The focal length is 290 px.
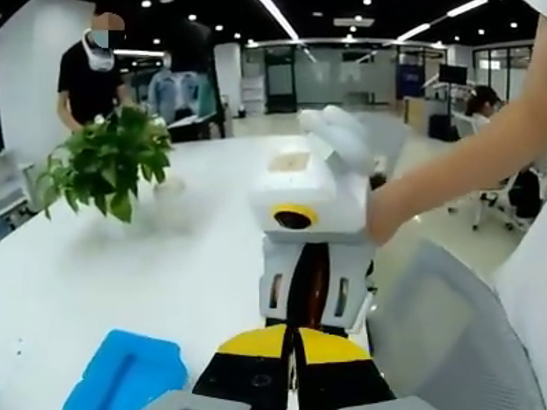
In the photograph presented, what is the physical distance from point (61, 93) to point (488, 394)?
1841 mm

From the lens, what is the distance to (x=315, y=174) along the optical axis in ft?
0.49

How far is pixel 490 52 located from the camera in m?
4.23

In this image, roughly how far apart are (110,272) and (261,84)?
546.1cm

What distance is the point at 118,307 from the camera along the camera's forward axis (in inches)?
18.27

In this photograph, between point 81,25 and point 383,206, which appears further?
point 81,25

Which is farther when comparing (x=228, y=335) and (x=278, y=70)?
(x=278, y=70)

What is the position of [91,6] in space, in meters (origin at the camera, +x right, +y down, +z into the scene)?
(-2.292, -2.332, 2.365)

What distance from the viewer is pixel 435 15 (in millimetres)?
3998

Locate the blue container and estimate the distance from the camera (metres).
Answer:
[122, 380], 0.319 metres

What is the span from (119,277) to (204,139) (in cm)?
144.1

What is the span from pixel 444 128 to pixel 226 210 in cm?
457.8

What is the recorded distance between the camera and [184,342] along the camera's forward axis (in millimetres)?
398

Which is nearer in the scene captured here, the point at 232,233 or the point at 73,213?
the point at 232,233

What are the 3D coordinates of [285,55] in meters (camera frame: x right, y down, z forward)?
(0.207, -2.929, 5.152)

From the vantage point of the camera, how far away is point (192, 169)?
47.65 inches

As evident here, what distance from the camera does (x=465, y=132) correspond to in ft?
5.35

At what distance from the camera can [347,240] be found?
0.18m
